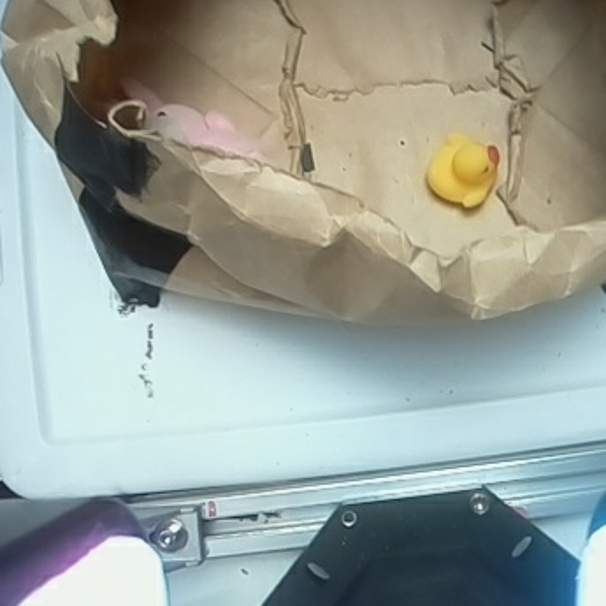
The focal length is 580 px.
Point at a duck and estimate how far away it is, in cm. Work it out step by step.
Pixel: (464, 167)
Opposite edges: (451, 202), (474, 141)
Size in pixels = √((474 − 451)² + (202 − 141)²) = 65 px
Actual size ≈ 3.0 cm
Distance = focal length × actual size / size in pixels = 580 × 3.0 / 65 = 26.8 cm
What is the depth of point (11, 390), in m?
0.29
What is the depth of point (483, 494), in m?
0.25
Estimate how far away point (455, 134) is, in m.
0.28
